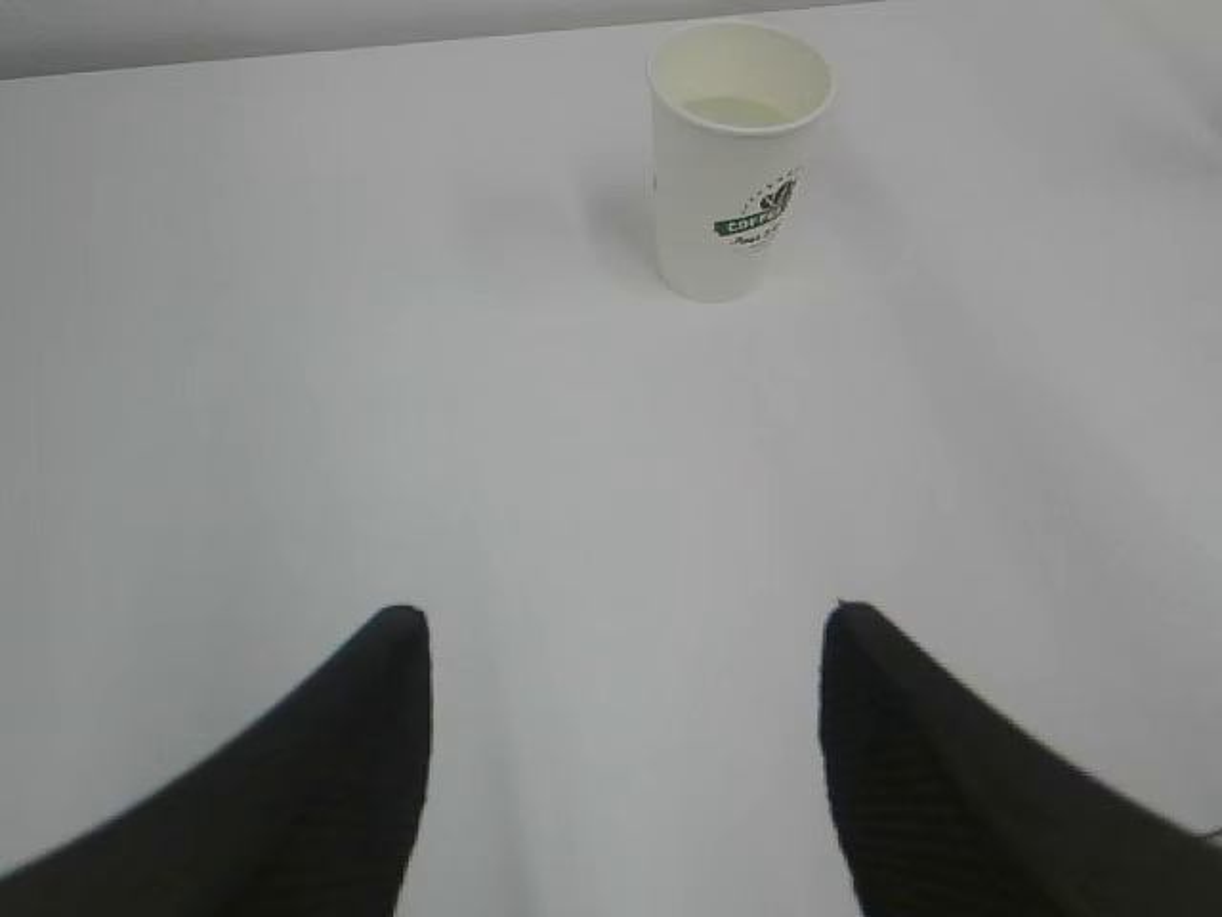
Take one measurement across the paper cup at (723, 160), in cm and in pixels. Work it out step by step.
Real size ≈ 6.9 cm
Endpoints: (655, 164), (806, 157)
Size in pixels = √((806 - 655)² + (164 - 157)²) = 151 px
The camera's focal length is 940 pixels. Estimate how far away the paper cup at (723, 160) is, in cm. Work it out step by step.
Depth = focal length · real size / size in pixels = 940 · 6.9 / 151 = 43.0 cm
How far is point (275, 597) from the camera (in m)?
0.383
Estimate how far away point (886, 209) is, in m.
0.541
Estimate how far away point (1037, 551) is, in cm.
40.4
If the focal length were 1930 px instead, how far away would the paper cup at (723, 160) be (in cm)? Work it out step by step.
Depth = focal length · real size / size in pixels = 1930 · 6.9 / 151 = 88.2 cm
